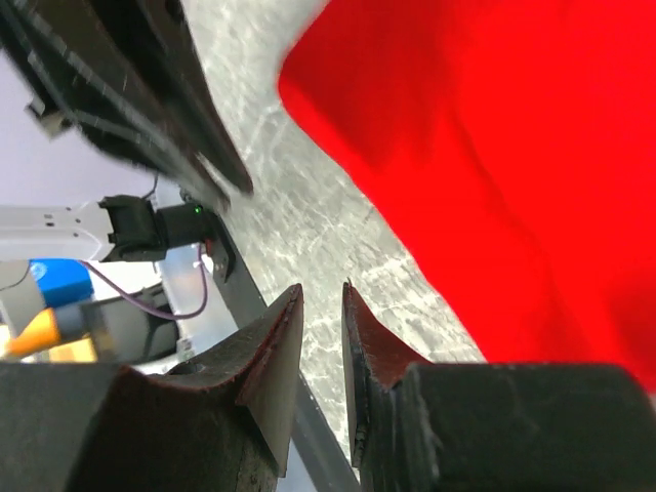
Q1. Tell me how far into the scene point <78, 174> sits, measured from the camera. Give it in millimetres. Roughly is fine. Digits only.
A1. 762

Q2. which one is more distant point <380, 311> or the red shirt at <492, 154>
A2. point <380, 311>

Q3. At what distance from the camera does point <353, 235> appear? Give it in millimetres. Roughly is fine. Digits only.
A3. 312

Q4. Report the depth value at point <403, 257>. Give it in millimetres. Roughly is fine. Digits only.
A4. 270

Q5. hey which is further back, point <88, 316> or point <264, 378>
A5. point <88, 316>

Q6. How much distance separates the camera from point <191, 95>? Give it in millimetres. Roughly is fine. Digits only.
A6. 173

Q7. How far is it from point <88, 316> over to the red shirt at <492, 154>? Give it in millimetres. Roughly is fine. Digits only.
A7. 2933

